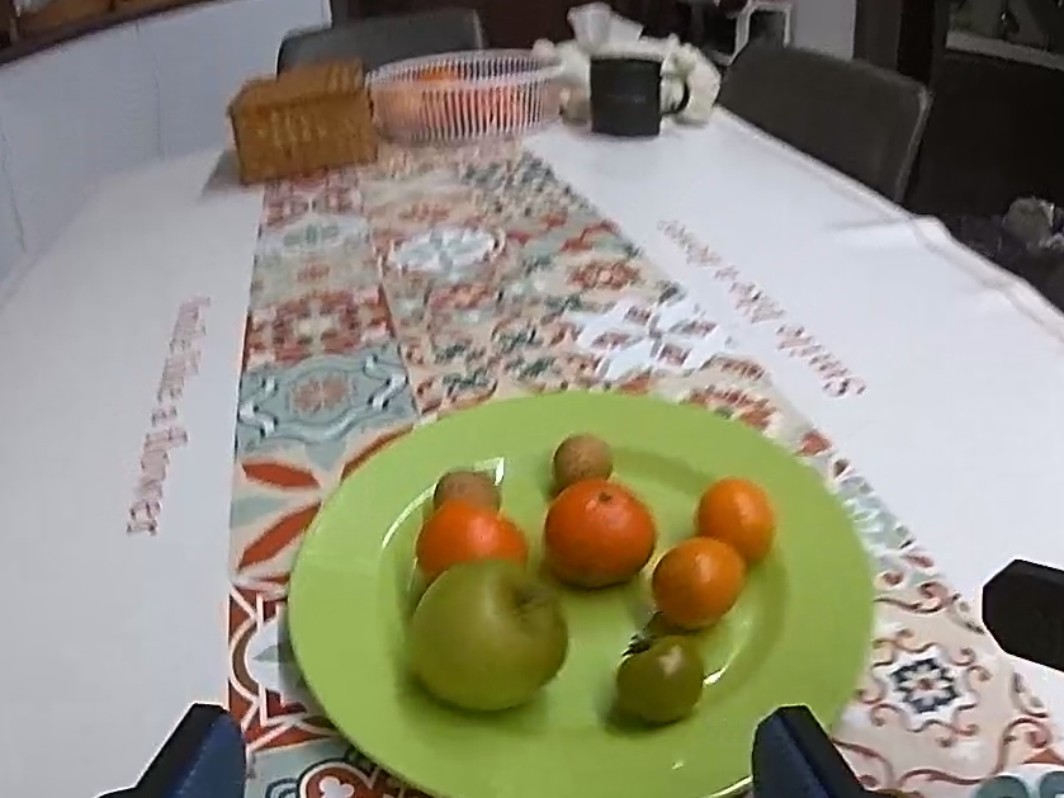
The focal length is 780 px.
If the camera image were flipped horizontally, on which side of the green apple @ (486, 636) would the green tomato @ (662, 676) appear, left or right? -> left
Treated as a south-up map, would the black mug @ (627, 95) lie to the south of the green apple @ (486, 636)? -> yes
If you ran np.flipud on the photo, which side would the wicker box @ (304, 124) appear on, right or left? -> left
